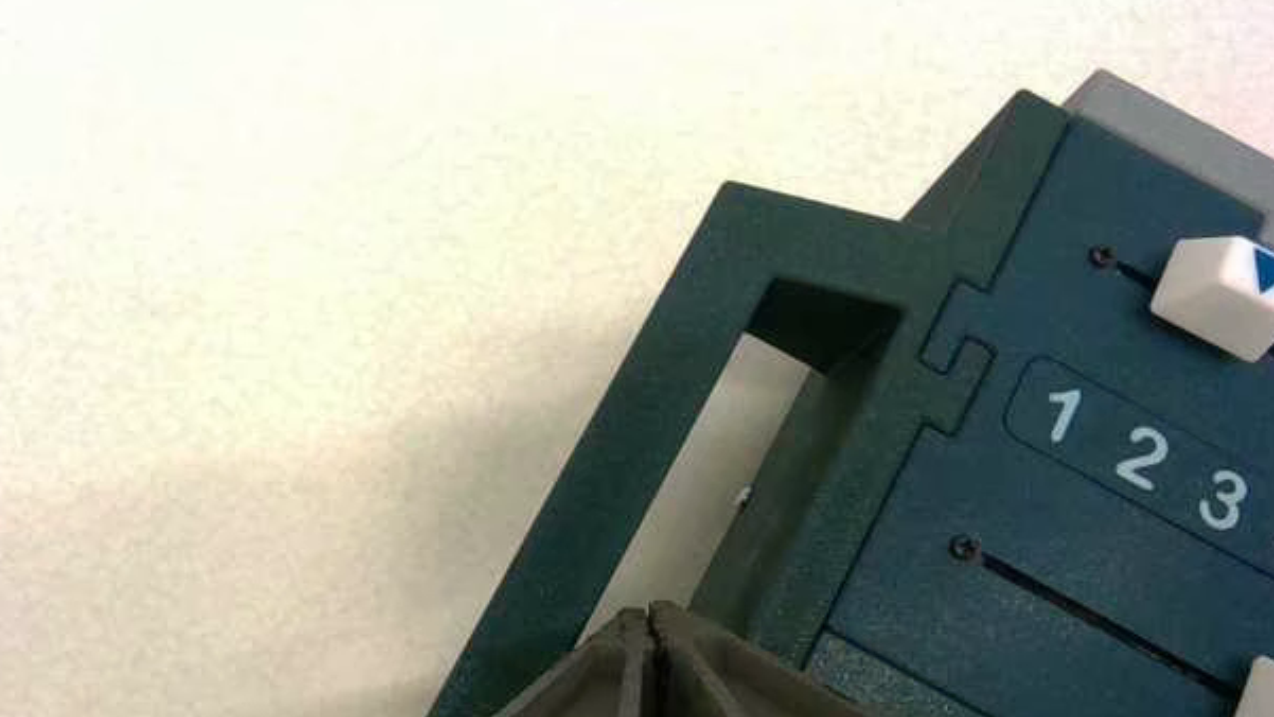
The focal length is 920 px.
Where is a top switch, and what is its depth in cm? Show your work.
Location: (1230, 295)
Edge pixels: (1208, 340), (1254, 244)
Span in the image = sqrt((1254 - 1208)^2 + (340 - 244)^2) = 106 px
Real span: about 1.5 cm
Distance = focal length * real span / span in the image = 920 * 1.5 / 106 = 13.0 cm
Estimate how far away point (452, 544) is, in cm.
22.6
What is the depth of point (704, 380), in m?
0.144
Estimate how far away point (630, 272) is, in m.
0.237
